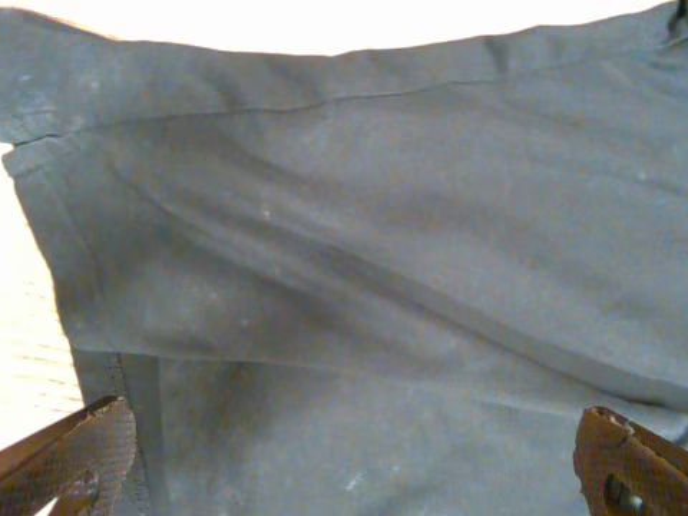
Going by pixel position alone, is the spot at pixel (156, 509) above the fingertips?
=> no
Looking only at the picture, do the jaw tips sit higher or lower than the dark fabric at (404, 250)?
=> lower
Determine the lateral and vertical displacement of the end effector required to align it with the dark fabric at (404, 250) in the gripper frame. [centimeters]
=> right 2.5, then down 2.9
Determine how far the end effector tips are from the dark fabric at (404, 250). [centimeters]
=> 15.1
